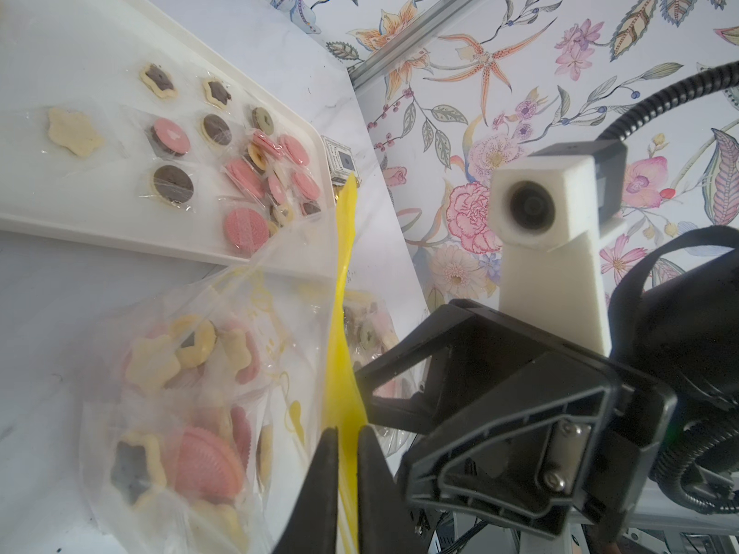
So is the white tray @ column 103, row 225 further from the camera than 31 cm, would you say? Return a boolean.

false

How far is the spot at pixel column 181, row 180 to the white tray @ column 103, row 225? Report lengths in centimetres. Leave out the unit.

7.4

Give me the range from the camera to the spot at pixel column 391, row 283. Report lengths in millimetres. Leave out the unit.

586

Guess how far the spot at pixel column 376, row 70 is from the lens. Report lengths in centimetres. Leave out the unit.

76.1

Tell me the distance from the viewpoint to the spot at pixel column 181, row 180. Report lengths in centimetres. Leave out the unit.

25.6

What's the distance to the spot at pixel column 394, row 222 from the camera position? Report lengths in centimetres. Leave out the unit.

68.7

